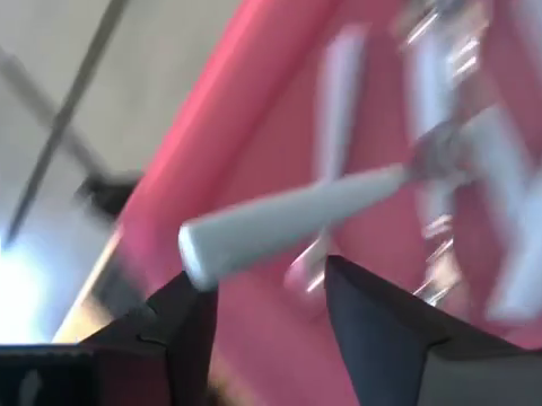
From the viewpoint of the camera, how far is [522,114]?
17.2cm

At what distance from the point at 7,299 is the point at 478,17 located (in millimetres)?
2246

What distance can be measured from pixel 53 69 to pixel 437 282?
1753 mm

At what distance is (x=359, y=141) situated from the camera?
0.20 meters

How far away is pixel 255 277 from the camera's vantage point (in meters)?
0.23

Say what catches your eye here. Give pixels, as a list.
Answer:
- silver handle (315, 214)

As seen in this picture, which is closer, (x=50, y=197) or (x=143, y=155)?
(x=143, y=155)

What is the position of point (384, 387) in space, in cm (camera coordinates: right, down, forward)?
(2.2, 3.6, 7.3)

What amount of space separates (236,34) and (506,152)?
0.432 ft

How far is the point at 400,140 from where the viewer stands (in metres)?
0.19

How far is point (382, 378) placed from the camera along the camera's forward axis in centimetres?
7.4

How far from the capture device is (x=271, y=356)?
19.4cm

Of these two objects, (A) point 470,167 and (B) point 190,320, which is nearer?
(B) point 190,320

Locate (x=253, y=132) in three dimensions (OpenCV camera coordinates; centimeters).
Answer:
(-1.1, -4.2, 21.9)

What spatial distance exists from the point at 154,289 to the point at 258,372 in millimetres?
69

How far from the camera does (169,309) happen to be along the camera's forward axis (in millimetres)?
69

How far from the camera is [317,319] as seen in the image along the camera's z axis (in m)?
0.22

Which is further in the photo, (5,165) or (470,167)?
(5,165)
